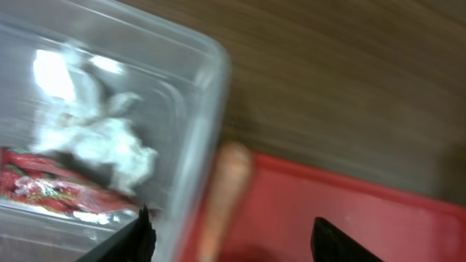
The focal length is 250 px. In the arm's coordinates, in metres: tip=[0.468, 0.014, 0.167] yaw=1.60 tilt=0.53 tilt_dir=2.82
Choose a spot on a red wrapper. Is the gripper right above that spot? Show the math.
Red wrapper: pixel (38, 183)
Spot straight below the gripper: (199, 179)
Error right in the image: about -0.143 m
Error up in the image: about 0.000 m
Image right, in the arm's axes = (cos(yaw), sin(yaw)) = (cos(1.60), sin(1.60)) = (-0.029, 1.000)
Image up, in the arm's axes = (-sin(yaw), cos(yaw)) = (-1.000, -0.029)
Move = error right * image right + error up * image up = -0.143 * (-0.029, 1.000) + 0.000 * (-1.000, -0.029) = (0.004, -0.143) m
New position = tip + move = (0.468, 0.014) + (0.004, -0.143) = (0.472, -0.129) m
Distance to move = sqrt(0.004^2 + (-0.143)^2) = 0.143 m
Lined up (within 0.02 m)? 0.143 >= 0.02, so no
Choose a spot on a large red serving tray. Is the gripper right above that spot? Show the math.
Large red serving tray: pixel (417, 230)
Spot straight below the gripper: (199, 179)
Error right in the image: about 0.282 m
Error up in the image: about -0.071 m
Image right, in the arm's axes = (cos(yaw), sin(yaw)) = (cos(1.60), sin(1.60)) = (-0.029, 1.000)
Image up, in the arm's axes = (-sin(yaw), cos(yaw)) = (-1.000, -0.029)
Move = error right * image right + error up * image up = 0.282 * (-0.029, 1.000) + (-0.071) * (-1.000, -0.029) = (0.063, 0.284) m
New position = tip + move = (0.468, 0.014) + (0.063, 0.284) = (0.531, 0.298) m
Distance to move = sqrt(0.063^2 + 0.284^2) = 0.291 m
Lined up (within 0.02 m)? 0.291 >= 0.02, so no
